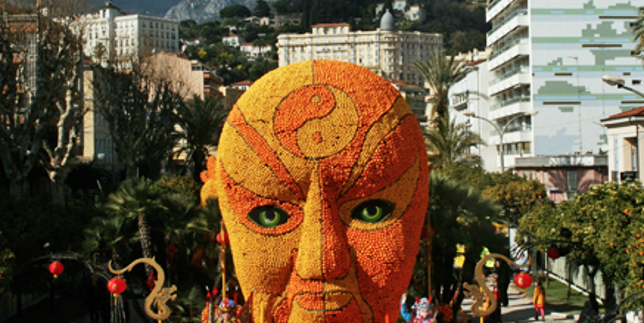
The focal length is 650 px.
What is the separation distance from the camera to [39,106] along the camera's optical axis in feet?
91.1

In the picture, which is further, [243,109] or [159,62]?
[159,62]

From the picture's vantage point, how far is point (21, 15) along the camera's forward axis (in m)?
27.6

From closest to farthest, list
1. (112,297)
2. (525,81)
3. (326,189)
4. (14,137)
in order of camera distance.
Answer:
(326,189), (112,297), (14,137), (525,81)

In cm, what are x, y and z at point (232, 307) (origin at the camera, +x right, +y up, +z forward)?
(-157, -255, 1144)

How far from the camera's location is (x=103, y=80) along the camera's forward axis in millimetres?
38619

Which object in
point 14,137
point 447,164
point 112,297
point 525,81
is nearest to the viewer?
point 112,297

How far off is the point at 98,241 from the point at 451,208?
9.69 m

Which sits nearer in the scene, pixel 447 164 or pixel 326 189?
pixel 326 189

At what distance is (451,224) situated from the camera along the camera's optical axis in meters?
17.6

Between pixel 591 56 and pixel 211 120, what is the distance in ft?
93.8

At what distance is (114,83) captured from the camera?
126ft

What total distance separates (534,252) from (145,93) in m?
28.8

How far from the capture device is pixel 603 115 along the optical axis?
48.3m

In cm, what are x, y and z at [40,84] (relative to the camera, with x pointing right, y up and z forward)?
(-1190, 324, 2766)

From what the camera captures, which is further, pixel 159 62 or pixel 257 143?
pixel 159 62

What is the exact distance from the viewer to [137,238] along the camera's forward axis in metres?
18.0

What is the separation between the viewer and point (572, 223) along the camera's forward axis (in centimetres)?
1789

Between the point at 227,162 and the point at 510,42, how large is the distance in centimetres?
4436

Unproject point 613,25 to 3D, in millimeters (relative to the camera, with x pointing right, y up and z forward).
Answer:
(21662, 10064, 48199)

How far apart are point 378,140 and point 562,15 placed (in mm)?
40634

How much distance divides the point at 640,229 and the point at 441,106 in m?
28.4

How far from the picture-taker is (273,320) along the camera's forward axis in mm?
12923
